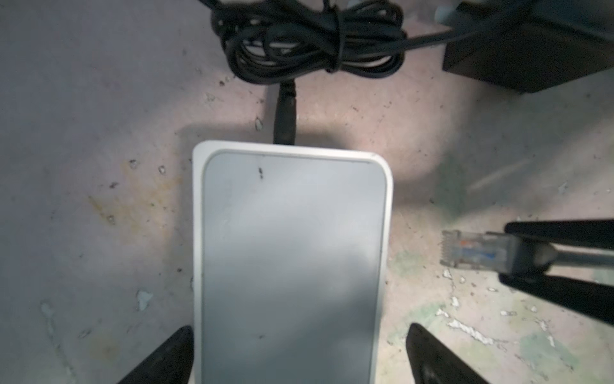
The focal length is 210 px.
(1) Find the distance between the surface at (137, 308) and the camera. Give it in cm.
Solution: The depth is 9.4 cm.
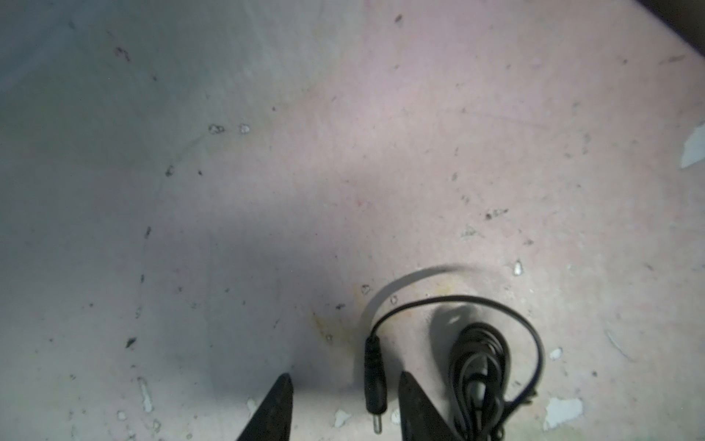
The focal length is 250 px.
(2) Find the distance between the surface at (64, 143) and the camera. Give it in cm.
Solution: The depth is 8.3 cm.
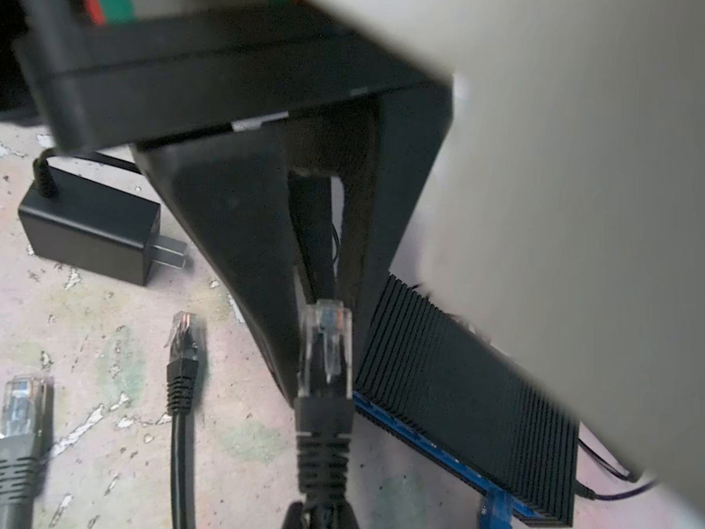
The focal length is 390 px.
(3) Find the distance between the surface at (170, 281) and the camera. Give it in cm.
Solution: The depth is 19.3 cm.
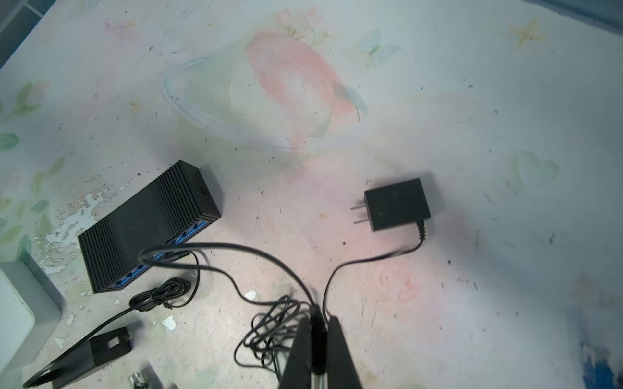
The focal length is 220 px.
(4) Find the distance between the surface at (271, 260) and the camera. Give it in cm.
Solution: The depth is 22.5 cm.
